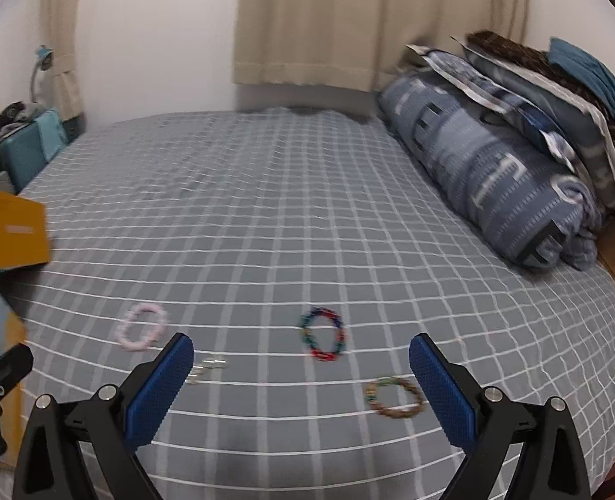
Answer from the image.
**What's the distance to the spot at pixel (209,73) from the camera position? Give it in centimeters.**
Approximately 87.9 centimeters

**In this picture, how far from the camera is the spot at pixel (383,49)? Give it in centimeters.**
Approximately 75.7 centimeters

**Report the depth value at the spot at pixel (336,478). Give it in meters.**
Approximately 0.178 meters

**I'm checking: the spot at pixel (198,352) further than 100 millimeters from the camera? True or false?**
True

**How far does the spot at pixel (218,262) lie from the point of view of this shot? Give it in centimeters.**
Approximately 39.5 centimeters

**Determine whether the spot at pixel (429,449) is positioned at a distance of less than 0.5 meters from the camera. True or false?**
True

